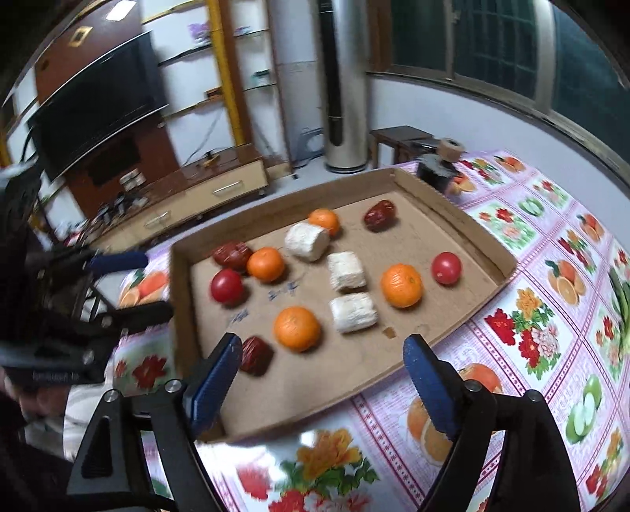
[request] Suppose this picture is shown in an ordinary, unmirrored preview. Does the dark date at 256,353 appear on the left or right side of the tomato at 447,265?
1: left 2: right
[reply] 1
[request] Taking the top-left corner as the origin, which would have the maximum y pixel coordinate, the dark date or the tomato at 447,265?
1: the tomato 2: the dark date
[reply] 2
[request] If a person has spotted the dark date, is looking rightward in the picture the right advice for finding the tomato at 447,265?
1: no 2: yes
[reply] 2
